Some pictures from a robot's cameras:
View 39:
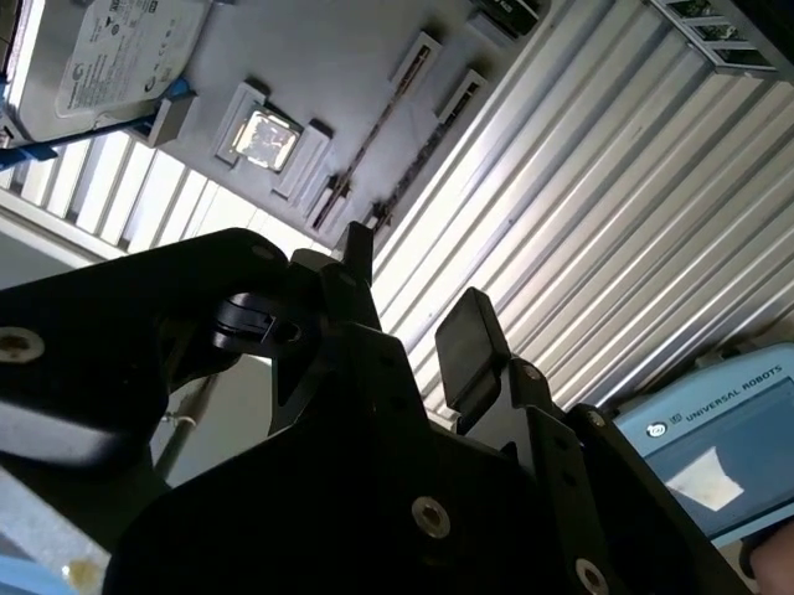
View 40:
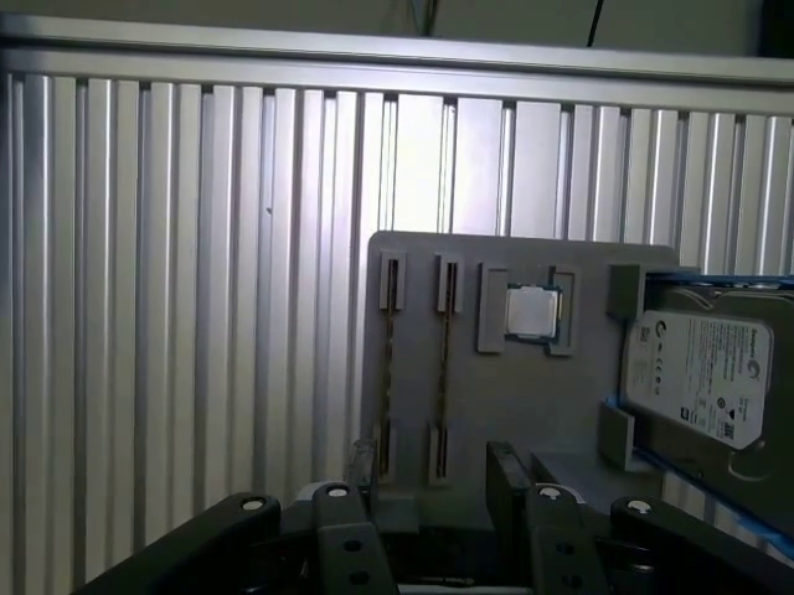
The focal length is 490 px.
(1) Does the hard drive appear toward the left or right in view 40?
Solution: right
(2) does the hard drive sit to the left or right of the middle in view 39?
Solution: left
